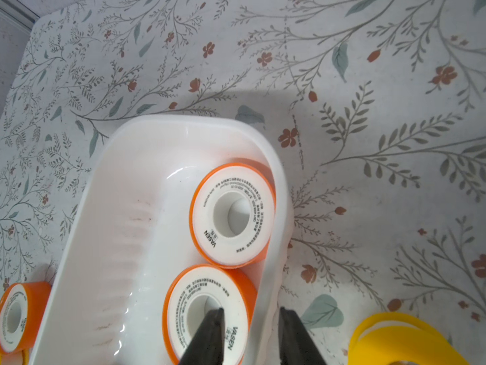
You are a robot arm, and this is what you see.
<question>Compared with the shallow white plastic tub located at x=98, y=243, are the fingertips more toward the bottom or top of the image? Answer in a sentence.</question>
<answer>The fingertips are nearer the bottom of the image than the shallow white plastic tub located at x=98, y=243.</answer>
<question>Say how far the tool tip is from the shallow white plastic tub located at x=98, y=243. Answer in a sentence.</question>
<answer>The Euclidean distance from the gripper fingertips to the shallow white plastic tub located at x=98, y=243 is 0.158 metres.</answer>
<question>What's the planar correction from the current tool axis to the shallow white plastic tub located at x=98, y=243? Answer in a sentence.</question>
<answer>Aligning the claw with the shallow white plastic tub located at x=98, y=243 in the gripper frame takes 0.128 metres to the left and 0.029 metres down.</answer>
